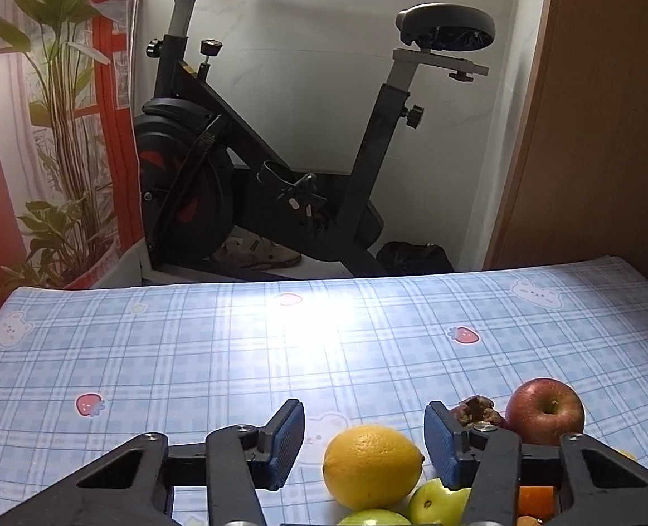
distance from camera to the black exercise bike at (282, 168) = 86 cm.
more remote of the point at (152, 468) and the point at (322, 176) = The point at (322, 176).
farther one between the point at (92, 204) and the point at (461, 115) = The point at (461, 115).
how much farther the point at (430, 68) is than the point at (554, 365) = 68 cm.
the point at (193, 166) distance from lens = 102 cm.
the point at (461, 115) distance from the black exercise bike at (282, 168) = 56 cm.
